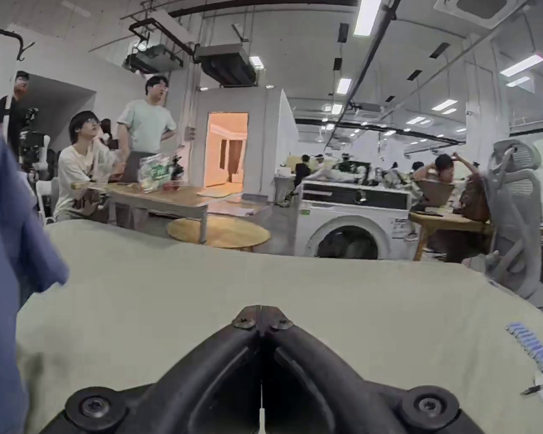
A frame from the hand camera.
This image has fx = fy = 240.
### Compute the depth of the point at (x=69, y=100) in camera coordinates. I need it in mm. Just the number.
3524

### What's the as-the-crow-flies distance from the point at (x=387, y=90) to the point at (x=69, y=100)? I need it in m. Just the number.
9.318

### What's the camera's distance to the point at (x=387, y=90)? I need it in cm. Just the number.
703.6

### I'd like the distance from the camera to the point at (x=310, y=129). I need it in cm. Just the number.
758.8

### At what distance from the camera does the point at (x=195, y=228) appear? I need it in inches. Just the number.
67.8

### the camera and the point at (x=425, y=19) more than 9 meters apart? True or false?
false

